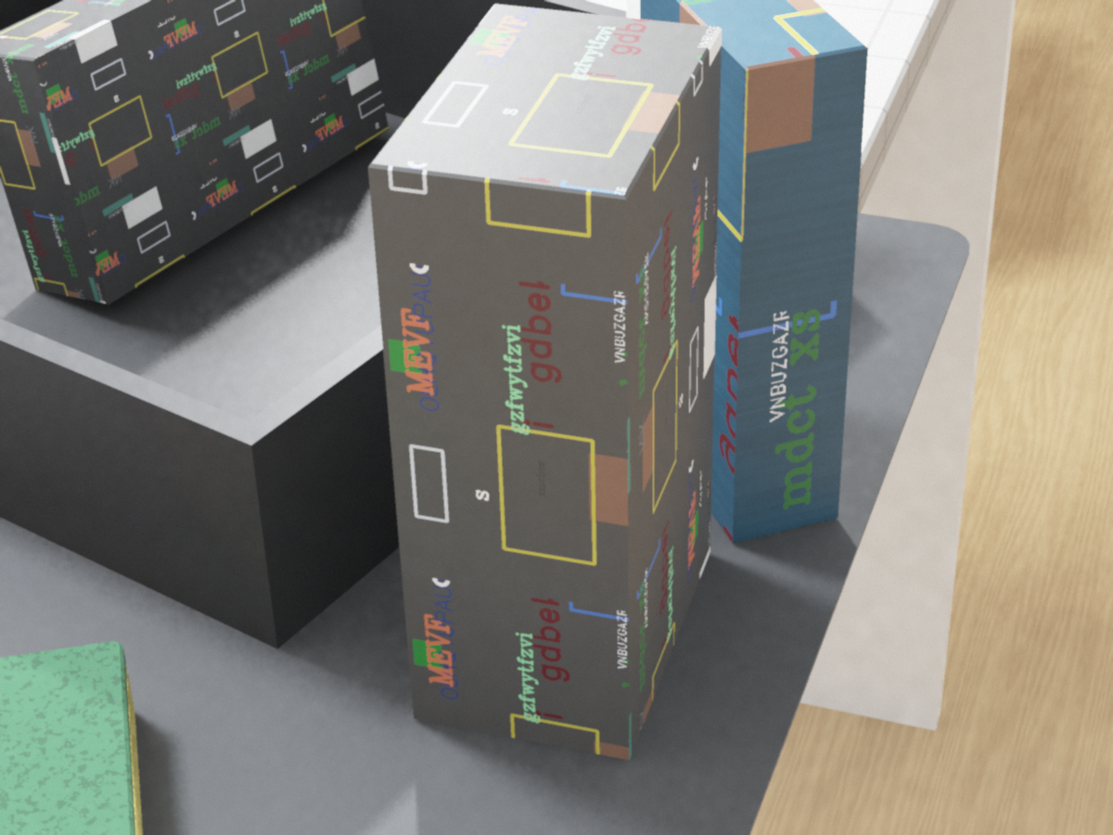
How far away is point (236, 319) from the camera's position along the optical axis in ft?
2.593

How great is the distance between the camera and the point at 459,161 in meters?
0.513

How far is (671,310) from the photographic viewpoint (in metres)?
0.563

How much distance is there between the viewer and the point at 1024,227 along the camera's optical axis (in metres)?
2.156

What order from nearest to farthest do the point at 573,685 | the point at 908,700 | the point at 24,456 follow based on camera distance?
the point at 573,685 < the point at 24,456 < the point at 908,700

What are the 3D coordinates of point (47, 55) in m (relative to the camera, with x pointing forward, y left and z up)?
(0.746, 0.177, 0.126)

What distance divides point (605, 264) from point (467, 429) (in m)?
0.066

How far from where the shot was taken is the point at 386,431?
65.4 cm

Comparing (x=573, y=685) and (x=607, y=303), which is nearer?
(x=607, y=303)

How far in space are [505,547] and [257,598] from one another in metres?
0.103

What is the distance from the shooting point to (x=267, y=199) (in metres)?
0.847

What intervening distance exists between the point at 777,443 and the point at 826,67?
4.93 inches

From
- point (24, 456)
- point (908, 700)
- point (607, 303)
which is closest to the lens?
point (607, 303)

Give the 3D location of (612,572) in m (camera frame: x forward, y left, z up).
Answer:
(0.562, -0.015, -0.041)

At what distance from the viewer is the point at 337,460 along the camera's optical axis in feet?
2.090

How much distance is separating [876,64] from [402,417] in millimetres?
478

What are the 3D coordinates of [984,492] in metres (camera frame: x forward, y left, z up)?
(1.796, -0.358, -0.063)

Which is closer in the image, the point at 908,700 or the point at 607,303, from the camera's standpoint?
the point at 607,303

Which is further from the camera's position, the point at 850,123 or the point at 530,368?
the point at 850,123

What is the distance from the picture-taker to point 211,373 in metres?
0.761

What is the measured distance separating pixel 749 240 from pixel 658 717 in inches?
5.48

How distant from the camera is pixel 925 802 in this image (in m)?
1.502

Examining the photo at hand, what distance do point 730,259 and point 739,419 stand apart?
5.3 cm
